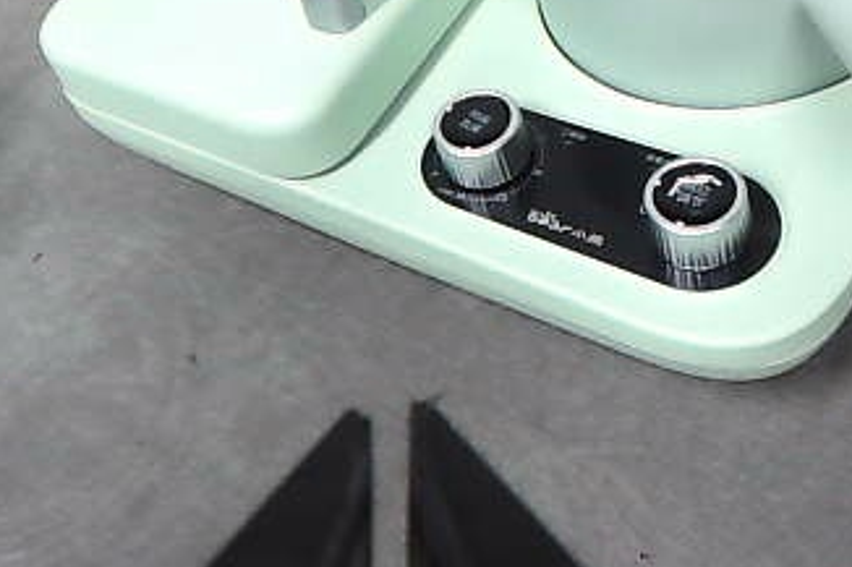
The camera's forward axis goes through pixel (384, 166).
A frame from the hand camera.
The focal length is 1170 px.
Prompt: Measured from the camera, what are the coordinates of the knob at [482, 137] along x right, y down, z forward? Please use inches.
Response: 1.4, -0.4, 16.5

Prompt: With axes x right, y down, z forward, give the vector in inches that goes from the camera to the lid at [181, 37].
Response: -3.3, -2.1, 19.0

